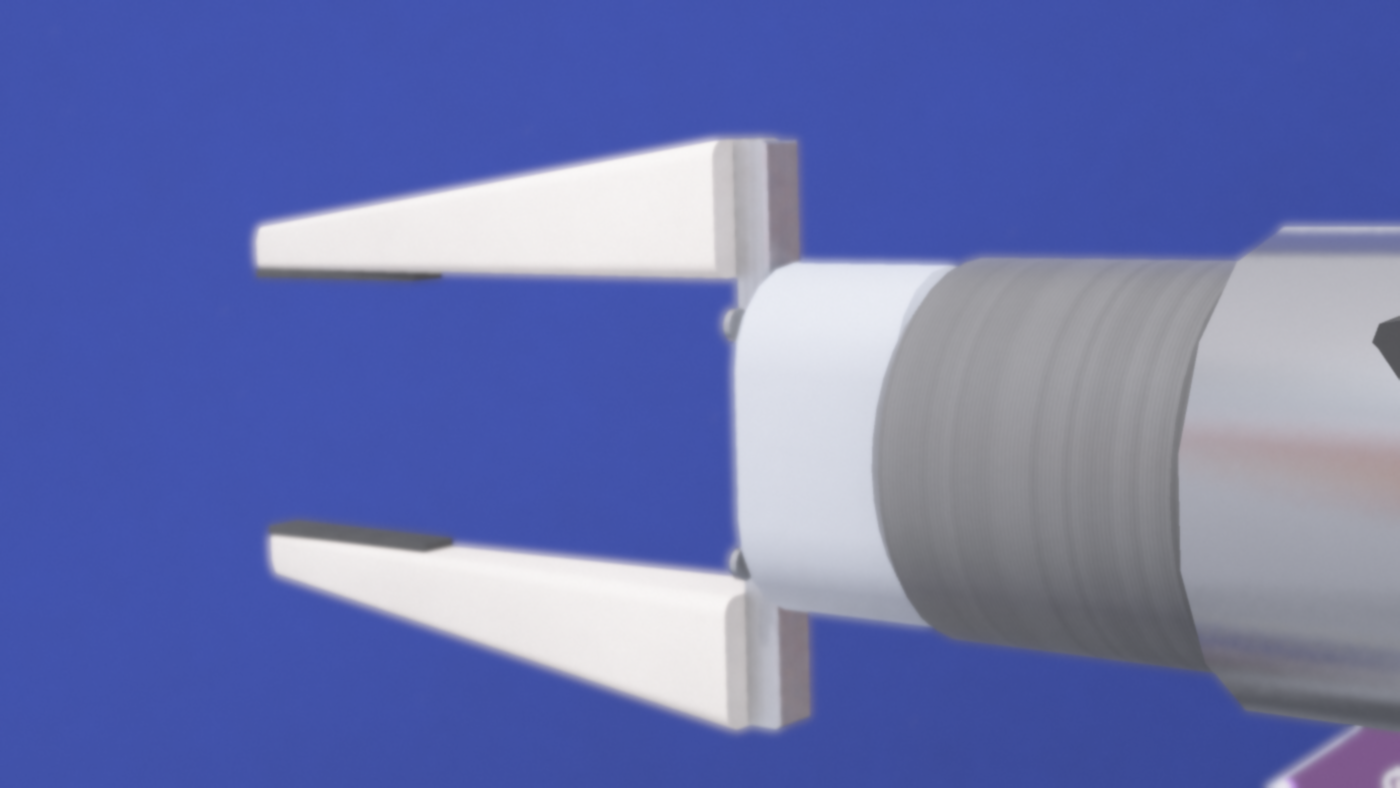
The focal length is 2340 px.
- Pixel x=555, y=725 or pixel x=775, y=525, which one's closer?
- Depth-wise, of pixel x=775, y=525 and pixel x=555, y=725, the nearer is pixel x=775, y=525.
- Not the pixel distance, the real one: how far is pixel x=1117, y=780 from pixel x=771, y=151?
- The distance of pixel x=1117, y=780 from pixel x=771, y=151 is about 107.0 centimetres.
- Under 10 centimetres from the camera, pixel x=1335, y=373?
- No.
